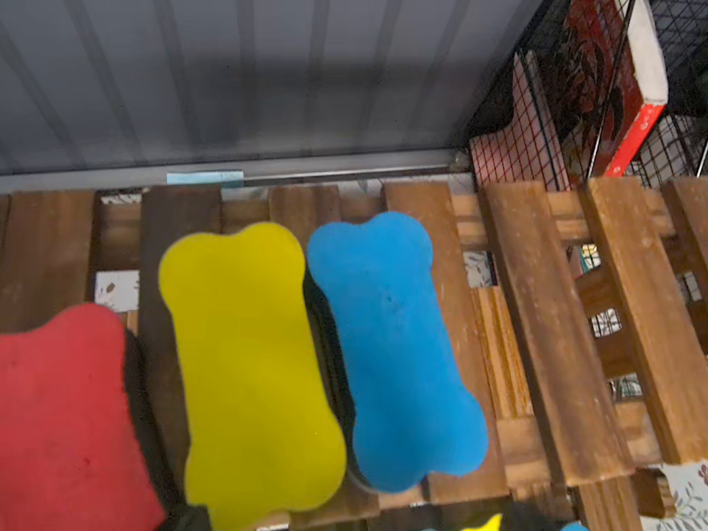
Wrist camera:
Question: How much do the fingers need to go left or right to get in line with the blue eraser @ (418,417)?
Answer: Roughly 1.7 cm right for the blue eraser @ (418,417).

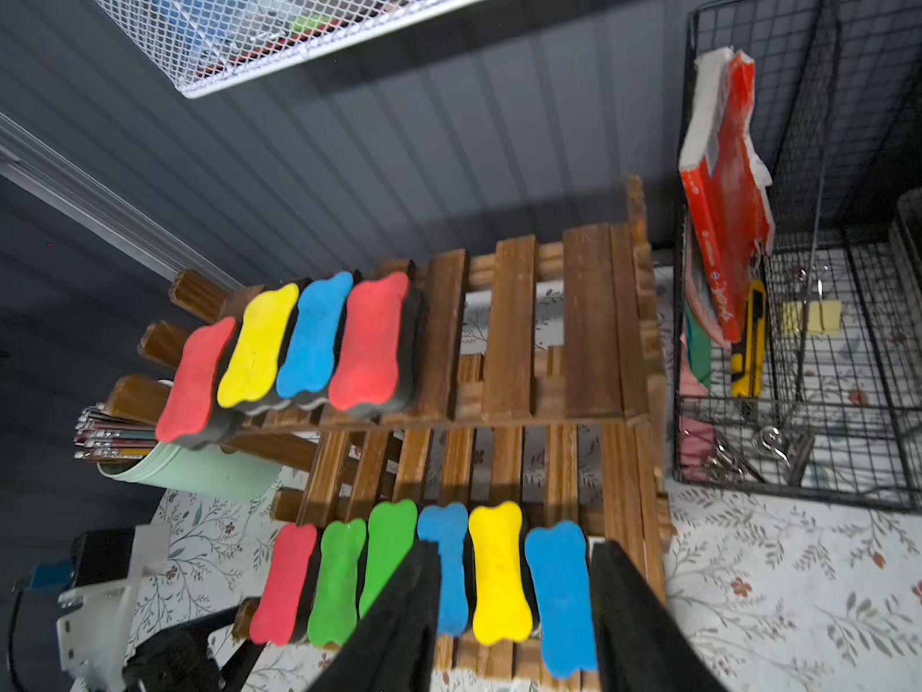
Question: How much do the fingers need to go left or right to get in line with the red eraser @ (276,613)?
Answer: Roughly 17.0 cm left for the red eraser @ (276,613).

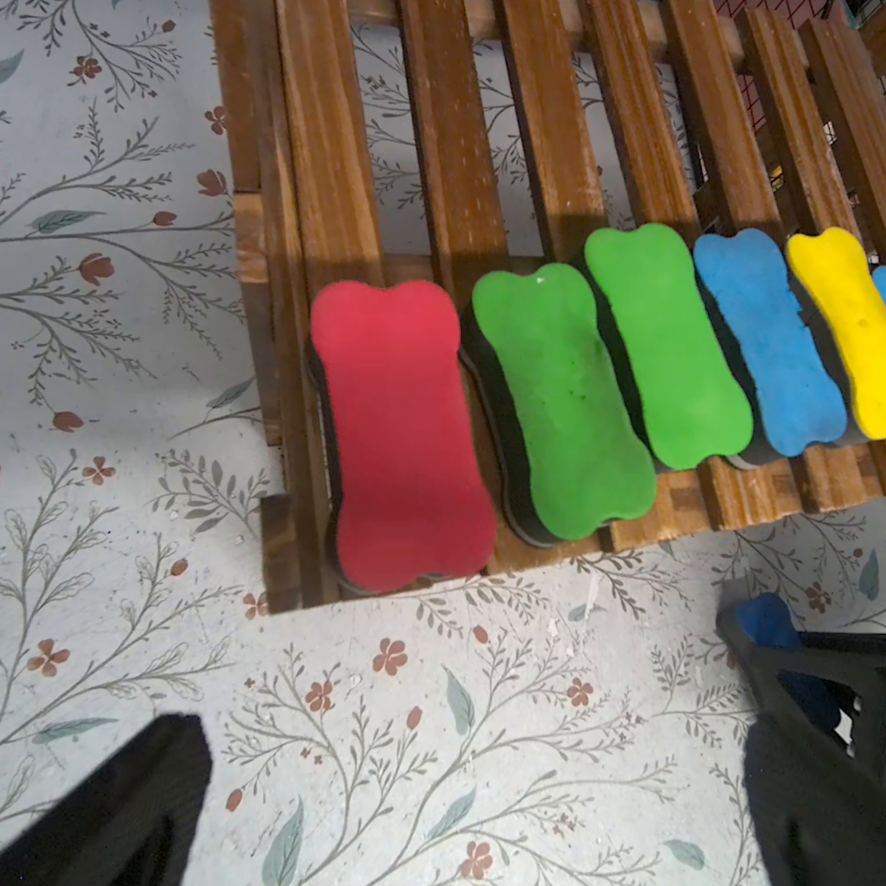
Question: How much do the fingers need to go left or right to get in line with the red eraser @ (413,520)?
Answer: Roughly 1.2 cm left for the red eraser @ (413,520).

